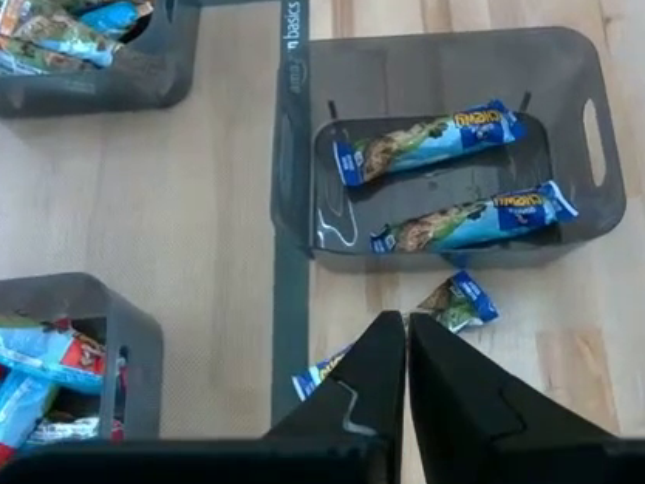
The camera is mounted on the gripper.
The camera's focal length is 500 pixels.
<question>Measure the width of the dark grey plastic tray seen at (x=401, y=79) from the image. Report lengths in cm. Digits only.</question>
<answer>21.1</answer>
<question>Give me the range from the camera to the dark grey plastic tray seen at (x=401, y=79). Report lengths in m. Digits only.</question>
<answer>0.370</answer>
